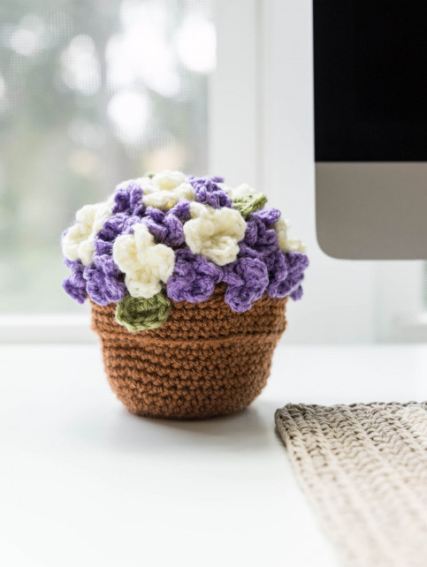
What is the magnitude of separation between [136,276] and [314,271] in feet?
1.54

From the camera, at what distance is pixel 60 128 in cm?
90

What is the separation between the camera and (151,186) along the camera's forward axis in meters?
0.44

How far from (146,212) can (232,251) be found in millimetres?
68

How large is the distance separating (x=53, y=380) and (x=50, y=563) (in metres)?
0.38

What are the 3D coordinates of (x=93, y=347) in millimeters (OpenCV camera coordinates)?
(-164, 87, 823)

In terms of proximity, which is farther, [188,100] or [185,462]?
[188,100]

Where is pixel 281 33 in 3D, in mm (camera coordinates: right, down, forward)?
(90, -331, 800)

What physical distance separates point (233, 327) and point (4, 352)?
46 cm

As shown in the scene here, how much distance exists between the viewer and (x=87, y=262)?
0.44 meters

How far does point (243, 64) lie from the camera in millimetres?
828

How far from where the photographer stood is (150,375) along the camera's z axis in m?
0.43

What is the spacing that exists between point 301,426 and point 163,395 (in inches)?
4.0

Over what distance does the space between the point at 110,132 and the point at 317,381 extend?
19.9 inches

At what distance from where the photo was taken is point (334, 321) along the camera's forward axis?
32.8 inches

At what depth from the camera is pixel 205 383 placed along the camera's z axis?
16.8 inches

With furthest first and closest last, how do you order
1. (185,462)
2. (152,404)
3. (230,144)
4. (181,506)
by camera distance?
1. (230,144)
2. (152,404)
3. (185,462)
4. (181,506)

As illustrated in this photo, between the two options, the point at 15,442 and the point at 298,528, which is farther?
the point at 15,442

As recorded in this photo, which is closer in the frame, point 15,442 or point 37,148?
point 15,442

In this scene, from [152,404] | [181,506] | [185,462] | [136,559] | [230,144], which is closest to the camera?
[136,559]

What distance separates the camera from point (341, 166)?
0.47 m

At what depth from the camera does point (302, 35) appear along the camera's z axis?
0.80 meters

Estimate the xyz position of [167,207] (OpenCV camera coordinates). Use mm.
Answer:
(-32, -53, 425)
